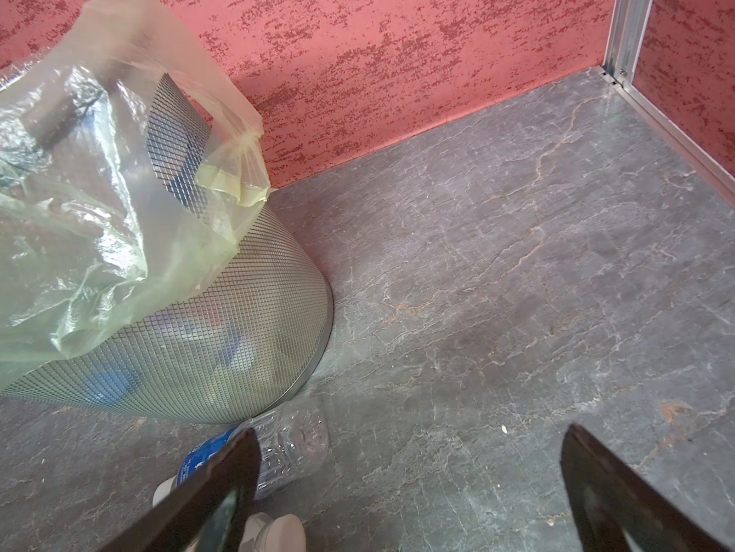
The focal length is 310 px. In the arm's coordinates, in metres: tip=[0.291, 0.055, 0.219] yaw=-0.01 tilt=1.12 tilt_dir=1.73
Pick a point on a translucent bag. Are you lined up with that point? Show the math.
Translucent bag: at (122, 186)
Where the gripper would land if lowered vertically: (488, 483)
Error right in the image ≈ -0.119 m
Error up in the image ≈ 0.099 m
Image right, in the arm's axes = (cos(yaw), sin(yaw)) = (cos(-0.01), sin(-0.01)) = (1.000, -0.010)
Image up, in the arm's axes = (-sin(yaw), cos(yaw)) = (0.010, 1.000)
Move = error right × image right + error up × image up = -0.119 × (1.000, -0.010) + 0.099 × (0.010, 1.000) = (-0.118, 0.100) m
New position = tip + move = (0.291, 0.055) + (-0.118, 0.100) = (0.173, 0.155) m
Distance to move = √((-0.118)² + 0.100²) = 0.155 m
Lined up (within 0.02 m)? 0.155 ≥ 0.02, so no
